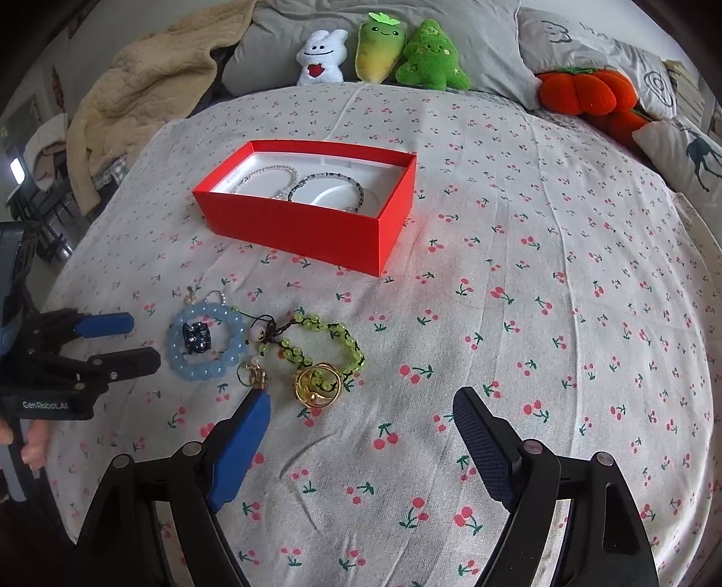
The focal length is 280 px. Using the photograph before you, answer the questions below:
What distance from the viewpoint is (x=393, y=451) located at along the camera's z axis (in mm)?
135

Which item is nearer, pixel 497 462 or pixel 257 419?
pixel 497 462

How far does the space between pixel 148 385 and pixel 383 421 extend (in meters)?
0.170

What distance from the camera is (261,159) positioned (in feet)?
0.790

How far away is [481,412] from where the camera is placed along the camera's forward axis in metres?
0.087

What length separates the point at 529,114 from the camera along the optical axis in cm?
48.5

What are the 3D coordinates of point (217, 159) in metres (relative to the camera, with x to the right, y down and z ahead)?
(-0.219, -0.238, 0.328)

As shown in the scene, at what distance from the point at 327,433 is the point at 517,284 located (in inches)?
6.72

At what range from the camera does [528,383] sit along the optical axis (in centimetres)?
14.7

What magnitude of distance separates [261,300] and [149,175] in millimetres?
539

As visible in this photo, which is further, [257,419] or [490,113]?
[490,113]

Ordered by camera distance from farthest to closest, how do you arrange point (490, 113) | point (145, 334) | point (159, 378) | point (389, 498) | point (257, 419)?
point (490, 113) > point (145, 334) > point (159, 378) > point (389, 498) > point (257, 419)

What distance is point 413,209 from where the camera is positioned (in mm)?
243

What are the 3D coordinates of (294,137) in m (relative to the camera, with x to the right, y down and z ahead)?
(-0.103, -0.271, 0.348)

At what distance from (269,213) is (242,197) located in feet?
0.085

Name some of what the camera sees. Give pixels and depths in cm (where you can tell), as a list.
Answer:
- yellow-green bead bracelet [325, 343]
- open red cardboard box [316, 235]: 19.2 cm
- small gold ring charm [253, 375]

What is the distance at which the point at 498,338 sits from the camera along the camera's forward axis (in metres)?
0.165

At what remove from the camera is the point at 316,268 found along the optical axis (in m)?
0.213
